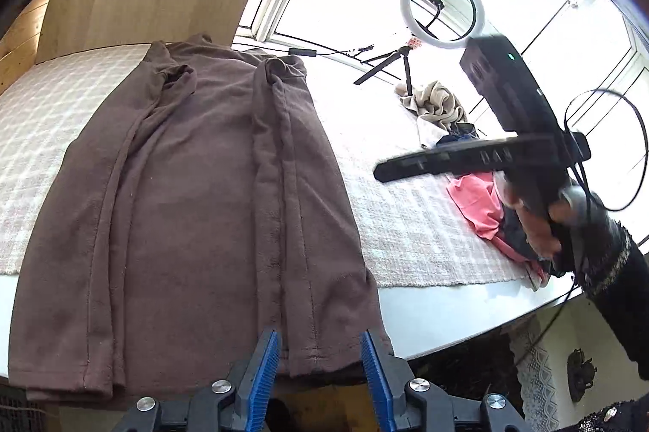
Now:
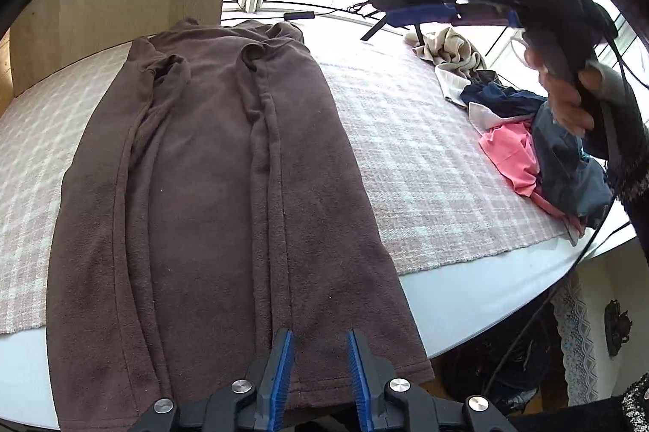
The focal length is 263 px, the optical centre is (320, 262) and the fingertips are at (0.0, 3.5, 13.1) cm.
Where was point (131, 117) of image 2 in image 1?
[137, 111]
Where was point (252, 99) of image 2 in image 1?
[254, 117]
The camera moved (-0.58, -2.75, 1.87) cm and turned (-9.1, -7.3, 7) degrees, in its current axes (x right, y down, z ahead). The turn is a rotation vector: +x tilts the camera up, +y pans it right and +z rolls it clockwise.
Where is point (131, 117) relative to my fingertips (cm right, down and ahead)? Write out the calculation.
Match in image 1: (137, 111)
Lens distortion: too large to triangulate
Depth ≈ 17.4 cm
Right of the camera ≈ -18.3 cm
Down from the camera ≈ -14.0 cm
From the fingertips = (right, down, depth) - fingertips = (-18.3, -14.0, 17.4) - (0.0, 3.5, 13.1) = (-18.3, -17.5, 4.3) cm
If I closed now, would that point be between the fingertips? no
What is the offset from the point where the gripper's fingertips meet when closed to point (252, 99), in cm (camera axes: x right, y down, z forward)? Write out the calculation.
Match in image 1: (254, 117)
Lens distortion: too large to triangulate
Depth ≈ 21.2 cm
Right of the camera ≈ -6.6 cm
Down from the camera ≈ -15.8 cm
From the fingertips = (right, down, depth) - fingertips = (-6.6, -15.8, 21.2) - (0.0, 3.5, 13.1) = (-6.6, -19.3, 8.1) cm
If I closed now, would that point be between the fingertips? no
